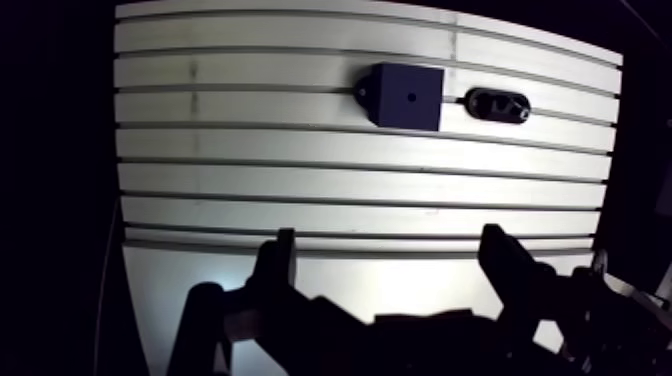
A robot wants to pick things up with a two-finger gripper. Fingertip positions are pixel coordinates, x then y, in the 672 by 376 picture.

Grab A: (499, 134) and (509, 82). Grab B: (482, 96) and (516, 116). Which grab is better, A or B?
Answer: A

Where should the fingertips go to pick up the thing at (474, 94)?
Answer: [[491, 126], [507, 86]]

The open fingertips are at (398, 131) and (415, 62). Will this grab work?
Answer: Yes

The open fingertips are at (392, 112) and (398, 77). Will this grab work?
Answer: No

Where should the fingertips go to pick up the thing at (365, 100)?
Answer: [[393, 131], [399, 59]]

